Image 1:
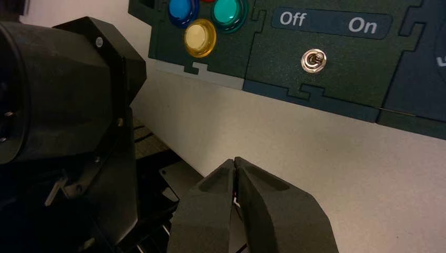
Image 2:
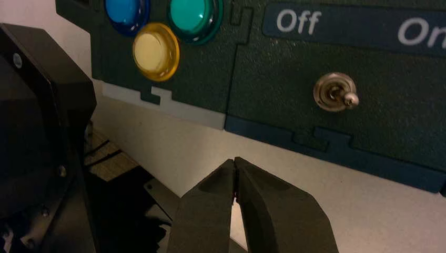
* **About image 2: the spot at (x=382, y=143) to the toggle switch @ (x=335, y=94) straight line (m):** 0.03
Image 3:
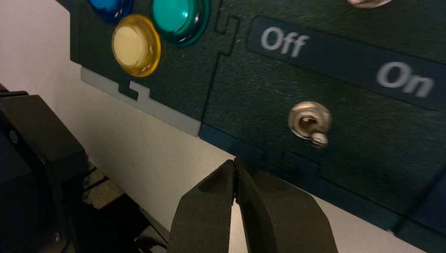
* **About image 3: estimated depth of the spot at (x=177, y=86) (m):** 0.12
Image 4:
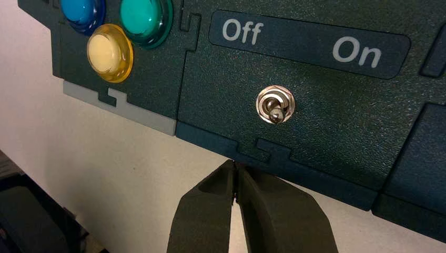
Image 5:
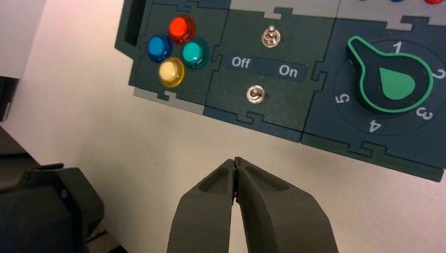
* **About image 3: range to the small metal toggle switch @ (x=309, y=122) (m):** 0.10
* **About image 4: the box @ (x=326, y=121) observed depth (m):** 0.09
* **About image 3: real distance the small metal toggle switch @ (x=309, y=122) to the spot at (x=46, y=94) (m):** 0.39
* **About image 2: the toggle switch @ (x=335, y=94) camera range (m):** 0.09
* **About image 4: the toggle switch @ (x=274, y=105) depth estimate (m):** 0.10
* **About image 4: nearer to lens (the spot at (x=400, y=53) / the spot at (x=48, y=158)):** spot at (x=400, y=53)
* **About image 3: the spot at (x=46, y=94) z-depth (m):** 0.34
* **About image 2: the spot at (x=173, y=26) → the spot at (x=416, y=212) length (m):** 0.22
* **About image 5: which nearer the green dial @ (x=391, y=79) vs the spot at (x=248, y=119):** green dial @ (x=391, y=79)
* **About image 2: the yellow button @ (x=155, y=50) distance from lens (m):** 0.12
